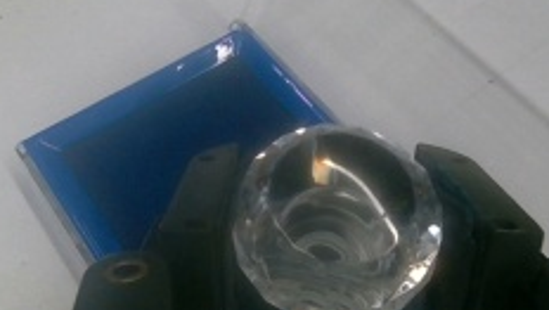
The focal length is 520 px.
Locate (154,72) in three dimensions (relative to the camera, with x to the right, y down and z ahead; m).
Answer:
(-0.044, -0.031, 0.194)

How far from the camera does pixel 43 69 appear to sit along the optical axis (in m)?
0.19

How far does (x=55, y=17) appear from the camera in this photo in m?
0.21

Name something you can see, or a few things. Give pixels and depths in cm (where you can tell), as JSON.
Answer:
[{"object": "blue-lined case", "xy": [128, 159], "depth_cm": 15.8}, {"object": "clear glass lens", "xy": [334, 221]}]

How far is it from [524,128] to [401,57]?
5.3 cm

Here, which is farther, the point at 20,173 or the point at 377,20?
the point at 377,20

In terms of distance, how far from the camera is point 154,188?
0.15 meters

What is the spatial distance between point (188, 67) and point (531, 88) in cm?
13.0

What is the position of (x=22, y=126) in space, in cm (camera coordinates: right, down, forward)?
(-8.7, -1.0, 17.9)

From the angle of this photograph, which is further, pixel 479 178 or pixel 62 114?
pixel 62 114

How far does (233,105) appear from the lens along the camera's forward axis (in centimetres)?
17.0

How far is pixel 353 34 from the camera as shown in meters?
0.21

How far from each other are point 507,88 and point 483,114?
17 mm

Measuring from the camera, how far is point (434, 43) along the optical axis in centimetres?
20.7

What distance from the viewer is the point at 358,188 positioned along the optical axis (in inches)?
3.45

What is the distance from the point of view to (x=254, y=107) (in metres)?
0.17

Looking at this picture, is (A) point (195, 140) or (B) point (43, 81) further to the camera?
(B) point (43, 81)

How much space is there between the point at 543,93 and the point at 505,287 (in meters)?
0.15
